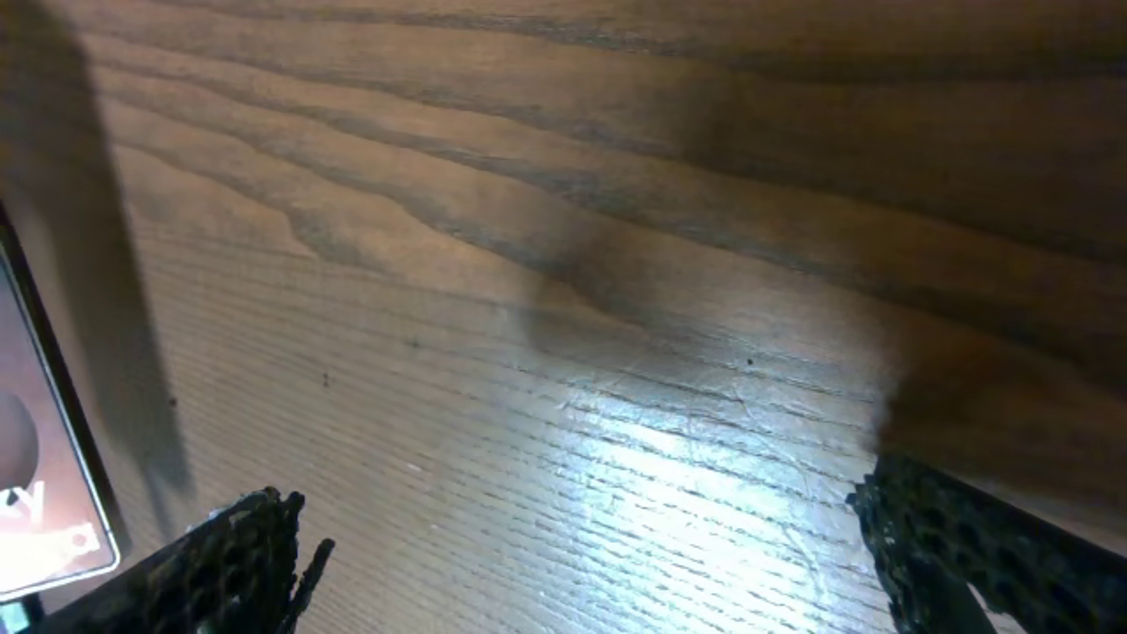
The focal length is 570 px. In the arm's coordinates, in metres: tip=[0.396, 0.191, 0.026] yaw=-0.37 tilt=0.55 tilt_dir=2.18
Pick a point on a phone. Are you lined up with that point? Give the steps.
Phone: at (57, 536)
Where the gripper would land: (631, 453)
Offset right in the picture ≈ -0.207 m
Offset up in the picture ≈ -0.060 m
Picture right, in the arm's axes = (cos(yaw), sin(yaw)) = (cos(-0.37), sin(-0.37)) = (0.932, -0.362)
Picture up, in the arm's axes = (-sin(yaw), cos(yaw)) = (0.362, 0.932)
Move = offset right × picture right + offset up × picture up = -0.207 × (0.932, -0.362) + (-0.060) × (0.362, 0.932) = (-0.215, 0.019) m
New position = tip + move = (0.396, 0.191) + (-0.215, 0.019) = (0.181, 0.210) m
Distance to move = √((-0.215)² + 0.019²) = 0.216 m
Lined up (within 0.02 m)? 0.216 ≥ 0.02, so no
